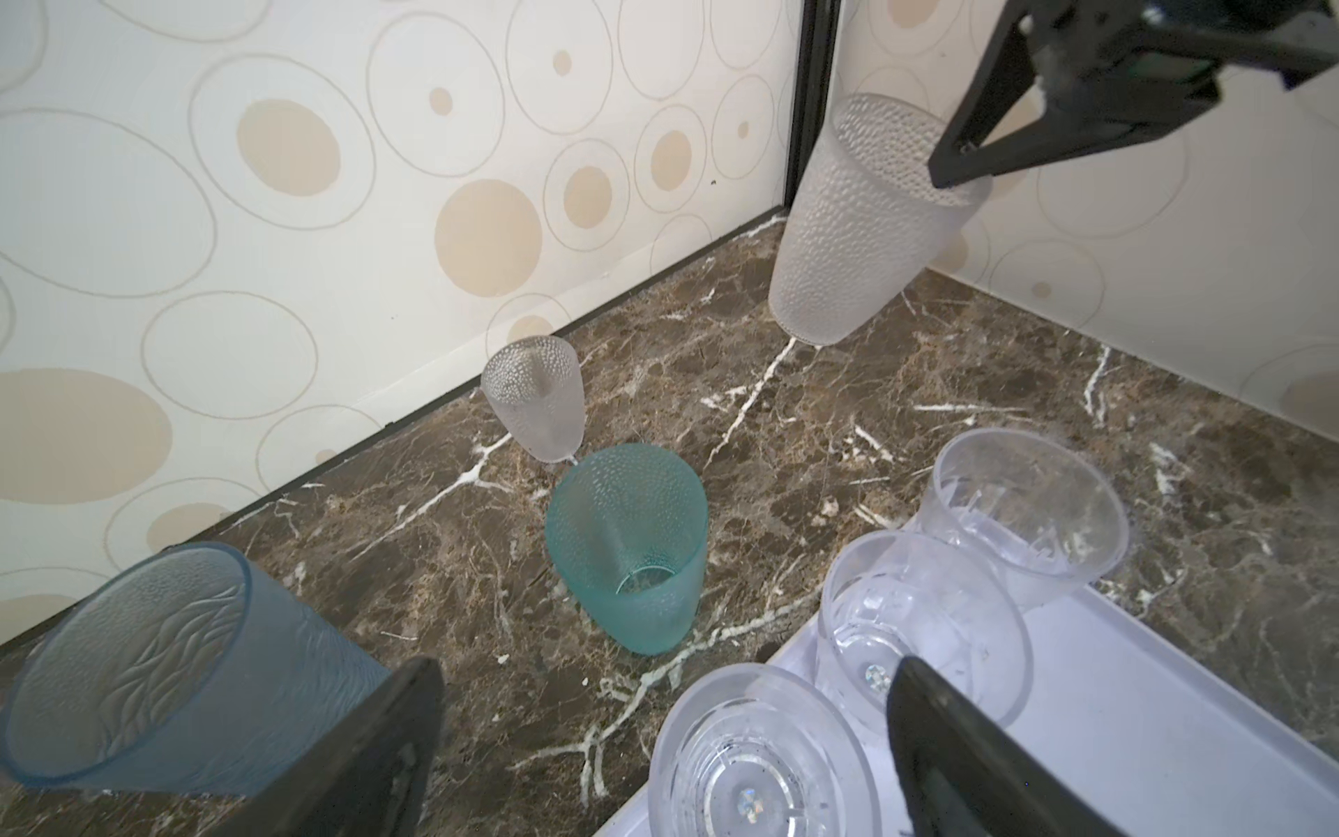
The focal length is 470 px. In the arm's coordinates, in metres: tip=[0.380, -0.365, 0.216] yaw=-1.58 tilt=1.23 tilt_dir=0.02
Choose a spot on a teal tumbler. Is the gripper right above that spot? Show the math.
Teal tumbler: pixel (634, 597)
Going straight down, the gripper lands at: (699, 816)
Gap right in the picture: about -0.020 m
Gap up in the picture: about 0.061 m
Picture right, in the arm's axes = (cos(yaw), sin(yaw)) = (cos(-1.58), sin(-1.58)) = (-0.009, -1.000)
Picture up, in the arm's axes = (-sin(yaw), cos(yaw)) = (1.000, -0.009)
Move = gap right * picture right + gap up * picture up = -0.020 * (-0.009, -1.000) + 0.061 * (1.000, -0.009) = (0.061, 0.019) m
Target = tip + move = (0.380, -0.365) + (0.061, 0.019) = (0.441, -0.346) m
Distance to move = sqrt(0.061^2 + 0.019^2) = 0.064 m
Lined up (within 0.02 m)? 0.064 >= 0.02, so no
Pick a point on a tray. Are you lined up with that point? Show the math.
Tray: pixel (1146, 734)
Going straight down, the gripper lands at: (699, 816)
Gap right in the picture: about 0.234 m
Gap up in the picture: about 0.026 m
Picture right, in the arm's axes = (cos(yaw), sin(yaw)) = (cos(-1.58), sin(-1.58)) = (-0.009, -1.000)
Picture up, in the arm's axes = (-sin(yaw), cos(yaw)) = (1.000, -0.009)
Move = gap right * picture right + gap up * picture up = 0.234 * (-0.009, -1.000) + 0.026 * (1.000, -0.009) = (0.024, -0.234) m
Target = tip + move = (0.380, -0.365) + (0.024, -0.234) = (0.404, -0.599) m
Distance to move = sqrt(0.024^2 + (-0.234)^2) = 0.235 m
Lined up (within 0.02 m)? 0.235 >= 0.02, so no
